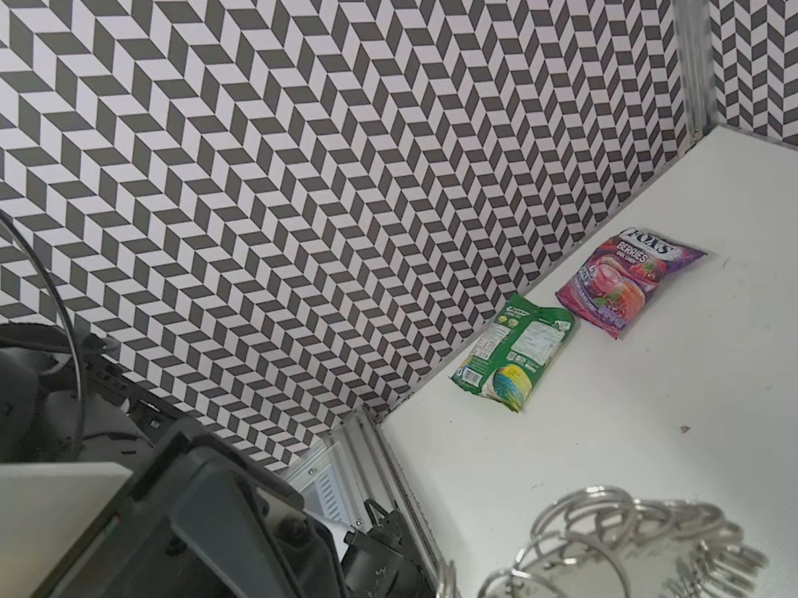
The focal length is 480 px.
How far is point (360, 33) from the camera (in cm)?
51.0
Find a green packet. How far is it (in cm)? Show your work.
Position in the image: (521, 340)
Endpoints: (484, 396), (540, 307)
Size in the image = √((540 − 484)² + (396 − 307)²) = 105 px
Actual size ≈ 14.9 cm
Depth = focal length × actual size / size in the image = 480 × 14.9 / 105 = 68.1 cm
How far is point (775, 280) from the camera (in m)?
0.577
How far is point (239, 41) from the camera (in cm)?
46.9
